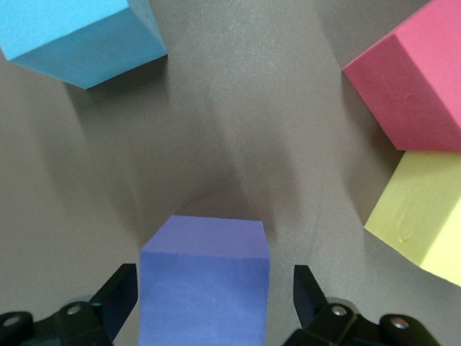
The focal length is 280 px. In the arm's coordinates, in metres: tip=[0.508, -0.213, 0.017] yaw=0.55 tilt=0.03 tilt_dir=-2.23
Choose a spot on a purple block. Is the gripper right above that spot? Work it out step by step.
Purple block: pixel (204, 285)
Where the gripper would land: (215, 281)
Offset right in the picture ≈ -0.001 m
Offset up in the picture ≈ 0.016 m
Picture right, in the arm's axes = (cos(yaw), sin(yaw)) = (cos(0.55), sin(0.55)) = (0.853, 0.523)
Picture up, in the arm's axes = (-sin(yaw), cos(yaw)) = (-0.523, 0.853)
Move = offset right · picture right + offset up · picture up = -0.001 · (0.853, 0.523) + 0.016 · (-0.523, 0.853) = (-0.009, 0.013) m
Target = tip + move = (0.508, -0.213) + (-0.009, 0.013) = (0.499, -0.200) m
Length of the move = √((-0.009)² + 0.013²) = 0.016 m
Lined up (within 0.02 m)? 0.016 < 0.02, so yes
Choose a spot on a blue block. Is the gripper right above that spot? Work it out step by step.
Blue block: pixel (80, 37)
Where the gripper would land: (215, 281)
Offset right in the picture ≈ -0.053 m
Offset up in the picture ≈ 0.128 m
Picture right, in the arm's axes = (cos(yaw), sin(yaw)) = (cos(0.55), sin(0.55)) = (0.853, 0.523)
Picture up, in the arm's axes = (-sin(yaw), cos(yaw)) = (-0.523, 0.853)
Move = offset right · picture right + offset up · picture up = -0.053 · (0.853, 0.523) + 0.128 · (-0.523, 0.853) = (-0.112, 0.081) m
Target = tip + move = (0.508, -0.213) + (-0.112, 0.081) = (0.396, -0.132) m
Length of the move = √((-0.112)² + 0.081²) = 0.138 m
Lined up (within 0.02 m)? 0.138 ≥ 0.02, so no
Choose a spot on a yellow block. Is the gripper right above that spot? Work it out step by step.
Yellow block: pixel (421, 215)
Where the gripper would land: (215, 281)
Offset right in the picture ≈ 0.106 m
Offset up in the picture ≈ 0.042 m
Picture right, in the arm's axes = (cos(yaw), sin(yaw)) = (cos(0.55), sin(0.55)) = (0.853, 0.523)
Picture up, in the arm's axes = (-sin(yaw), cos(yaw)) = (-0.523, 0.853)
Move = offset right · picture right + offset up · picture up = 0.106 · (0.853, 0.523) + 0.042 · (-0.523, 0.853) = (0.068, 0.091) m
Target = tip + move = (0.508, -0.213) + (0.068, 0.091) = (0.576, -0.122) m
Length of the move = √(0.068² + 0.091²) = 0.114 m
Lined up (within 0.02 m)? 0.114 ≥ 0.02, so no
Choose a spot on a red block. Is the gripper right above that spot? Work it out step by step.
Red block: pixel (415, 83)
Where the gripper would land: (215, 281)
Offset right in the picture ≈ 0.093 m
Offset up in the picture ≈ 0.104 m
Picture right, in the arm's axes = (cos(yaw), sin(yaw)) = (cos(0.55), sin(0.55)) = (0.853, 0.523)
Picture up, in the arm's axes = (-sin(yaw), cos(yaw)) = (-0.523, 0.853)
Move = offset right · picture right + offset up · picture up = 0.093 · (0.853, 0.523) + 0.104 · (-0.523, 0.853) = (0.025, 0.137) m
Target = tip + move = (0.508, -0.213) + (0.025, 0.137) = (0.533, -0.076) m
Length of the move = √(0.025² + 0.137²) = 0.139 m
Lined up (within 0.02 m)? 0.139 ≥ 0.02, so no
